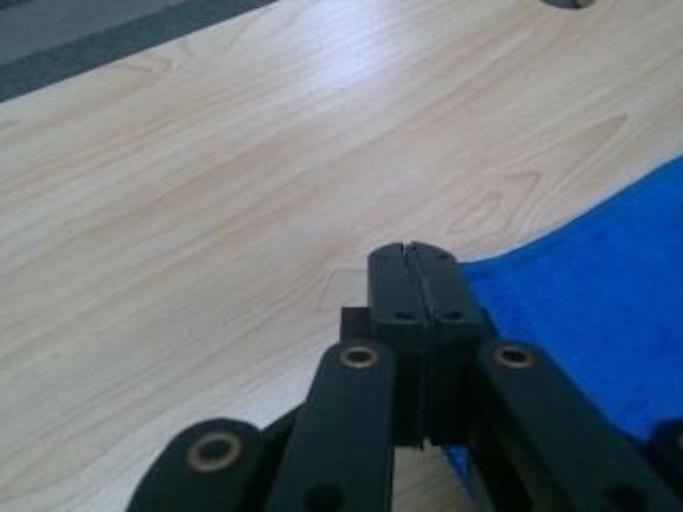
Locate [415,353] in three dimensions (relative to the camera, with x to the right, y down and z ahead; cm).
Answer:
(1.3, 1.7, 8.2)

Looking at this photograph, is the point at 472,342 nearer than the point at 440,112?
Yes

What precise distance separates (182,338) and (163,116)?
4.81 inches

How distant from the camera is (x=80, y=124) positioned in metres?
0.237

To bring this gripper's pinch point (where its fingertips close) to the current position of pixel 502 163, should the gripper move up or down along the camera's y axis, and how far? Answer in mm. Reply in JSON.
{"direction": "up", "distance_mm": 54}

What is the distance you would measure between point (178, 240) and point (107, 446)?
8.5cm

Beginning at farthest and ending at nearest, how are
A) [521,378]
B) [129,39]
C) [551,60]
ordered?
1. [129,39]
2. [551,60]
3. [521,378]

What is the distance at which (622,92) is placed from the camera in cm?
25.8

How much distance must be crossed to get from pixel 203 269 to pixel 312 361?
62mm

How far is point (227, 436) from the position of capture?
0.201 ft

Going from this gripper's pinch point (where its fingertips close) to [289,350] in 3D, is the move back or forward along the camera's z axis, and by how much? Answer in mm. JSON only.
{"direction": "forward", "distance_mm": 69}

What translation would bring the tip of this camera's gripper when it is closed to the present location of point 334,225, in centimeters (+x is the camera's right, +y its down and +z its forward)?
(-1.7, -2.1, 9.8)

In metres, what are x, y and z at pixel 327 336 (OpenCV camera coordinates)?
(-0.005, 0.032, 0.185)

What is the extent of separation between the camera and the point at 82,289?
0.636 feet

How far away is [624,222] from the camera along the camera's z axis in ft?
0.696

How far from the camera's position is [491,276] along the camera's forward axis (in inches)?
7.80

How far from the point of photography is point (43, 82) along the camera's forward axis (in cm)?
107.9

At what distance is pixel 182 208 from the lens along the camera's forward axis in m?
0.214

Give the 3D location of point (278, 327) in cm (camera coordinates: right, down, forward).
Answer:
(-2.5, 2.9, 18.7)

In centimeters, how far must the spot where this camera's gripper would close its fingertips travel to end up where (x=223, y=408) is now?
9.5

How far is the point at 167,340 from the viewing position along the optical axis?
184 millimetres

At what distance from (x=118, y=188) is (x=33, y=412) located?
101mm

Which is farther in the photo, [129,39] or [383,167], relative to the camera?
[129,39]

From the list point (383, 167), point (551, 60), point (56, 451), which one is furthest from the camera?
point (551, 60)

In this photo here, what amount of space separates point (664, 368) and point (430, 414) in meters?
0.150

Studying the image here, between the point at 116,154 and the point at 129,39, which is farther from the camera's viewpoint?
the point at 129,39

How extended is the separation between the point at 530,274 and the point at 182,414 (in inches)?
5.98
